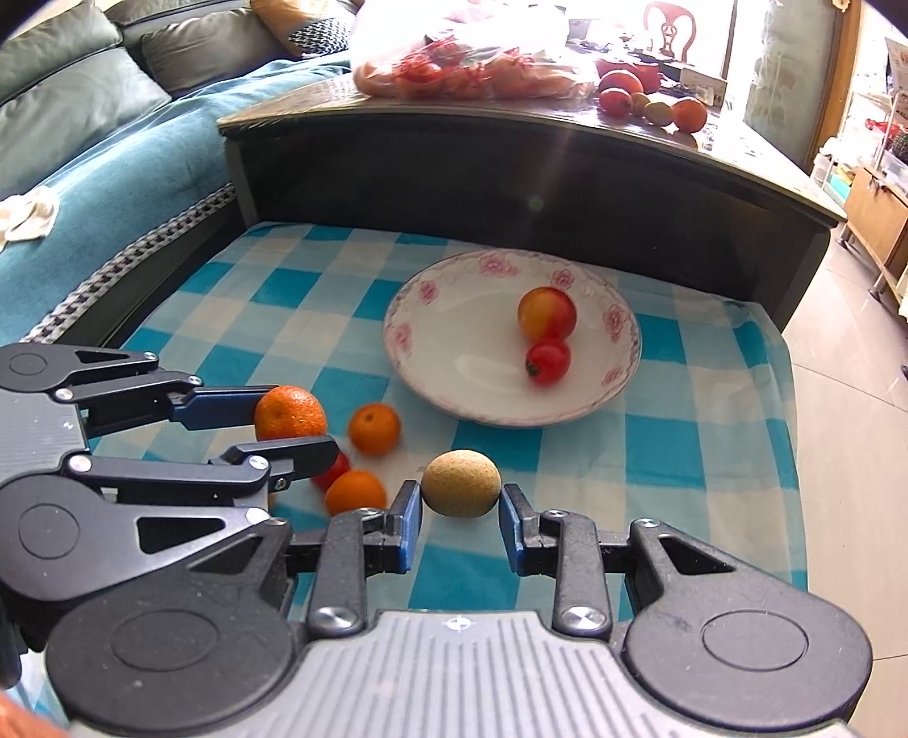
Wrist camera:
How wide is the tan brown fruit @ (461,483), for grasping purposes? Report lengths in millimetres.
26 millimetres
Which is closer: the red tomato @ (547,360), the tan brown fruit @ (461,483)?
the tan brown fruit
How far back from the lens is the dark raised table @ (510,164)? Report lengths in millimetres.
312 millimetres
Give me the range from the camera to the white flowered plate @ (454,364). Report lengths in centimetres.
28.8 centimetres
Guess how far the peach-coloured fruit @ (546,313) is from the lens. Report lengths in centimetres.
27.1 centimetres
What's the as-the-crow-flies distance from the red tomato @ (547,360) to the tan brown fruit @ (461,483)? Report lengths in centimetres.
14.5 centimetres
